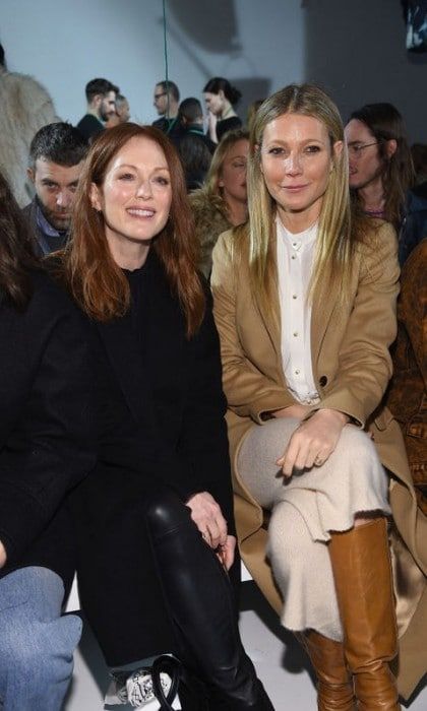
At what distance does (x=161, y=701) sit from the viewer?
231 centimetres

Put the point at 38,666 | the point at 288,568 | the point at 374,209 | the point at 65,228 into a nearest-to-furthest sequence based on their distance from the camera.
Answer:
the point at 38,666 → the point at 288,568 → the point at 65,228 → the point at 374,209

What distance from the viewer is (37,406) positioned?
7.04ft

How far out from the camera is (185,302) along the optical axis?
2648 millimetres

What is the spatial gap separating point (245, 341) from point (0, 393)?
890 mm

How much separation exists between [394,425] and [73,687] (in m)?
1.16

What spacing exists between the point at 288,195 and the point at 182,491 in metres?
0.86

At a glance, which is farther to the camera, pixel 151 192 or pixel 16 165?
pixel 16 165

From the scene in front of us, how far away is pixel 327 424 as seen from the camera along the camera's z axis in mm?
2443

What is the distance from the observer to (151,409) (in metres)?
2.52

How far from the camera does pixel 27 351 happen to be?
211cm

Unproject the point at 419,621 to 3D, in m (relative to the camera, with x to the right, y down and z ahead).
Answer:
(0.54, 0.69, 2.71)

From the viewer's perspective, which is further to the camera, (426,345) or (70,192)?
(70,192)

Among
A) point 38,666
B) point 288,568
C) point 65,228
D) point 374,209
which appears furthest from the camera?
point 374,209

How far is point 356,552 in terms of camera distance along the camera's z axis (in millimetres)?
2348

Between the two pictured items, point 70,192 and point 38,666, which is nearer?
point 38,666

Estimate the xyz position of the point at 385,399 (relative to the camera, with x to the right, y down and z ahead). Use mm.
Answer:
(480, 123, 2889)

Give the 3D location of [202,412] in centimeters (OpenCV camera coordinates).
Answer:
(-3, 15, 265)

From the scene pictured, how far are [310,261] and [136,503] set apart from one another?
846mm

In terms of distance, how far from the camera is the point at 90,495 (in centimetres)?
243

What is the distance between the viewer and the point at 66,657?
76.7 inches

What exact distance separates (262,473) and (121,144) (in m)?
0.89

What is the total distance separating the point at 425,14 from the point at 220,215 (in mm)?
2714
